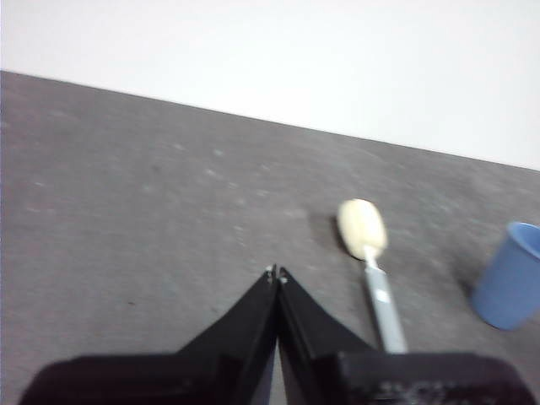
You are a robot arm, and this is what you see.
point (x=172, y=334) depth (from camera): 31 centimetres
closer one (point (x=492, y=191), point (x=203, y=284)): Point (x=203, y=284)
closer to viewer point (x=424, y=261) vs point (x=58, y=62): Point (x=424, y=261)
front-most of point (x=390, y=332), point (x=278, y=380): Point (x=278, y=380)
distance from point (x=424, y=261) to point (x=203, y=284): 30 centimetres
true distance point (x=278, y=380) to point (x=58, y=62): 65 centimetres
